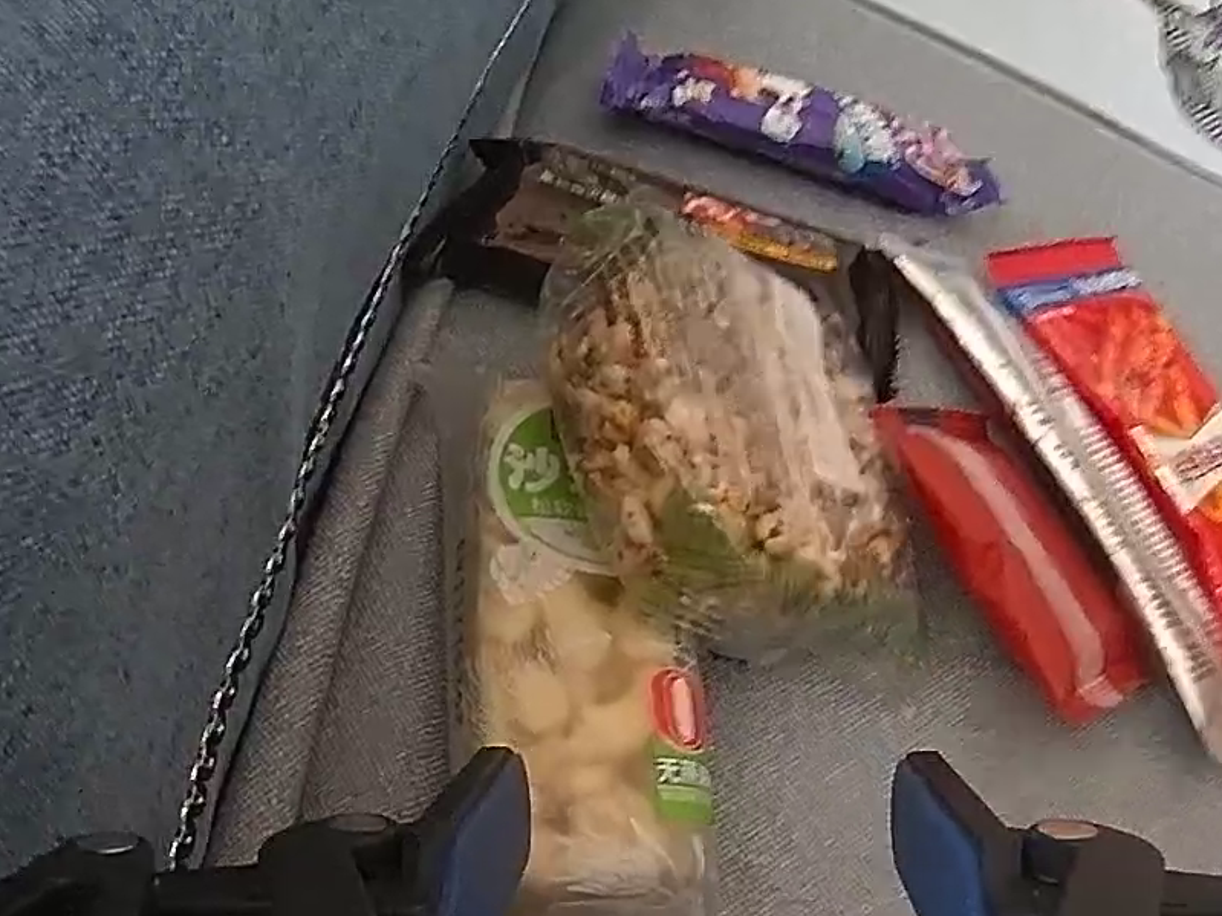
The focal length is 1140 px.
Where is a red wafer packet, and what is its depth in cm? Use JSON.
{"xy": [1005, 558], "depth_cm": 23.9}
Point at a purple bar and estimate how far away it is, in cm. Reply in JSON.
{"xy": [799, 123], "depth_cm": 30.2}
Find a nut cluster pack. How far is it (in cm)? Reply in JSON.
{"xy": [722, 444], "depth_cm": 19.7}
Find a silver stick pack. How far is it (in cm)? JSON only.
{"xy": [1074, 490], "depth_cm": 26.7}
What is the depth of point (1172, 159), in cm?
40.3
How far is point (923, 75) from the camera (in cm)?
36.5
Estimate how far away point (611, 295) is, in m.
0.205
